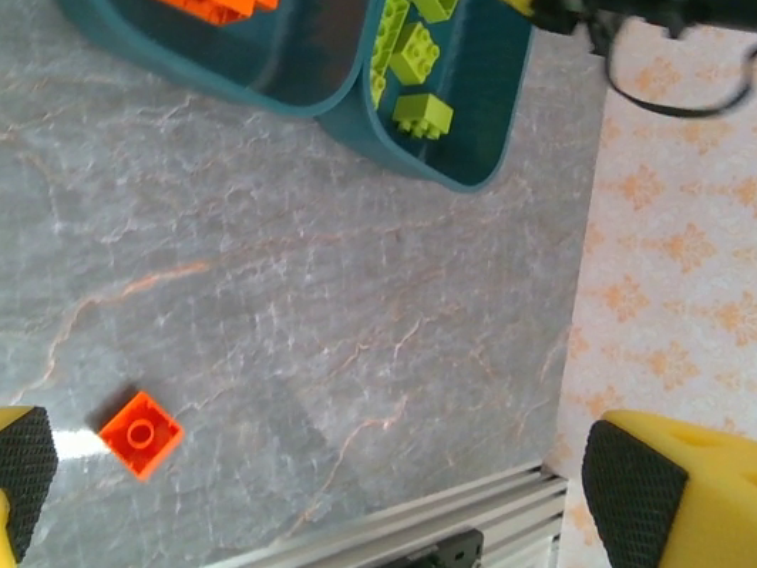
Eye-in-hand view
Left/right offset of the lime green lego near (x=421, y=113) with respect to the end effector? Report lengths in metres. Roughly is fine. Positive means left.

-0.07

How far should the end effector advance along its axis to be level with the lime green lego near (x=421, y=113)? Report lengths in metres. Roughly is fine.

0.33

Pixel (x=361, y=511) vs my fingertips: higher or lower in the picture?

lower

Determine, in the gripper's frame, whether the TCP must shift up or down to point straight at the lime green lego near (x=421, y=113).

down

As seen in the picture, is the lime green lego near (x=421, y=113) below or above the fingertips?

above

